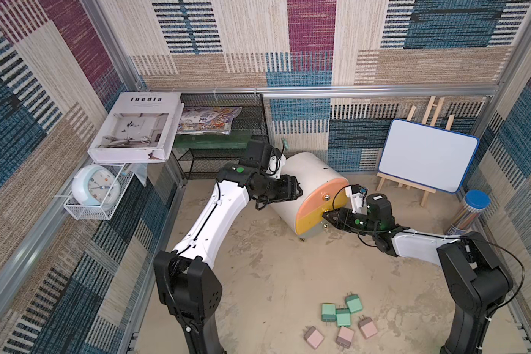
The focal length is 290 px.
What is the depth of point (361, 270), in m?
0.956
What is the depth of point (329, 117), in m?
1.067
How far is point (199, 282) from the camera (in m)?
0.468
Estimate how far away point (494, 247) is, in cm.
103.9
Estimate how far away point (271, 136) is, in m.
1.123
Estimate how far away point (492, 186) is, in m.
1.041
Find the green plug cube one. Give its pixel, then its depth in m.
(354, 304), 0.865 m
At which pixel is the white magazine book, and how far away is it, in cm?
(139, 127), 76.2 cm
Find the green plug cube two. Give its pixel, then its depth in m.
(328, 313), 0.843 m
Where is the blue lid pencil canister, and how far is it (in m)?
(476, 201), 0.876 m
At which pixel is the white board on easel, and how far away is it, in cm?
(439, 159), 98.9 cm
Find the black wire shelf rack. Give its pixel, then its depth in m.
(196, 156), 1.170 m
